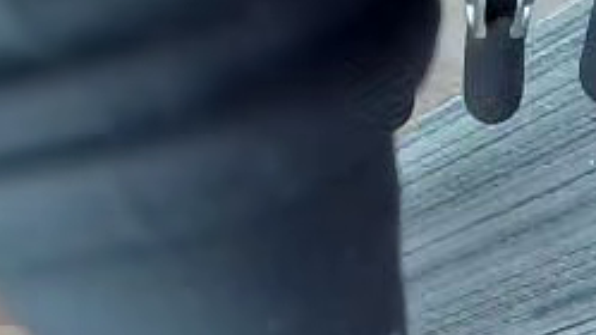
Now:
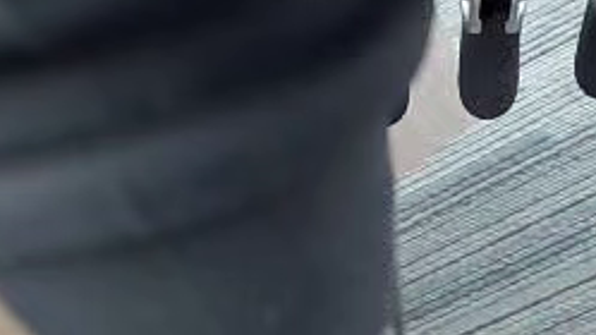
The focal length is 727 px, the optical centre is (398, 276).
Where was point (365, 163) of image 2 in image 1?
on the gripper
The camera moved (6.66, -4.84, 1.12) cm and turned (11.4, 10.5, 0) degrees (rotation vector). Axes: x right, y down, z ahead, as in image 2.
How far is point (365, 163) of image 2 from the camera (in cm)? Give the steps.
Match in image 1: it moves with the camera, so can't triangulate
Depth by eye ≈ 6.1 cm
